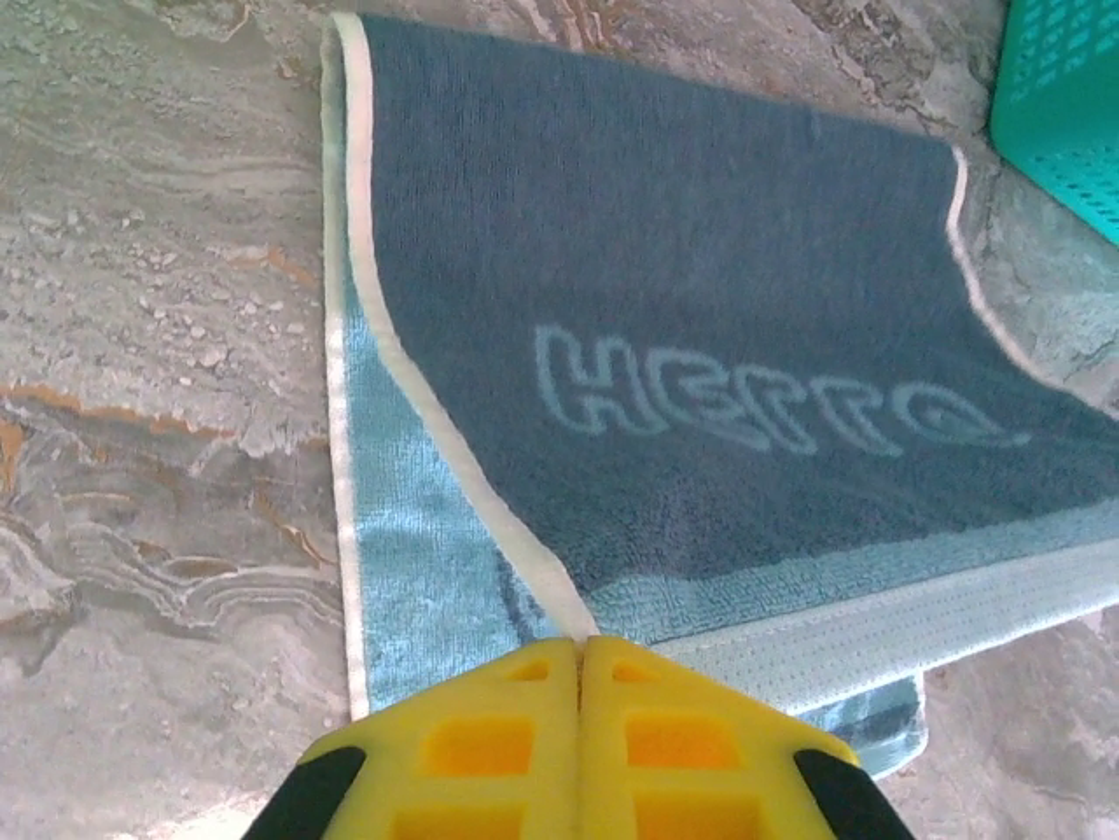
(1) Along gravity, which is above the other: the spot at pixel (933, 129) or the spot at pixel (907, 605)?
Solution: Of the spot at pixel (933, 129) and the spot at pixel (907, 605), the spot at pixel (907, 605) is higher.
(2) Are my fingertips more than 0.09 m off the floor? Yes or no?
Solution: yes
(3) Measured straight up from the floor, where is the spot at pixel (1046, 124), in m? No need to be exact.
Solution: The spot at pixel (1046, 124) is 0.03 m above the floor.
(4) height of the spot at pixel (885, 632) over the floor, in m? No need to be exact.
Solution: Relative to the floor, the height of the spot at pixel (885, 632) is 0.12 m.
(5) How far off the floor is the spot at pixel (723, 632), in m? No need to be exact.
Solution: Measured up from the floor, the spot at pixel (723, 632) is at 0.11 m.
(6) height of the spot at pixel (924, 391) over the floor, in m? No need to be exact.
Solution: The spot at pixel (924, 391) is 0.04 m above the floor.
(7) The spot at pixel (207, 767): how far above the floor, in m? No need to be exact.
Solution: Relative to the floor, the height of the spot at pixel (207, 767) is 0.00 m.
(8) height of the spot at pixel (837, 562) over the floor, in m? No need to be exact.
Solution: Relative to the floor, the height of the spot at pixel (837, 562) is 0.10 m.
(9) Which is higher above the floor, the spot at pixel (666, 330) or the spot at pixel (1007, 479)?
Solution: Of the spot at pixel (666, 330) and the spot at pixel (1007, 479), the spot at pixel (1007, 479) is higher.
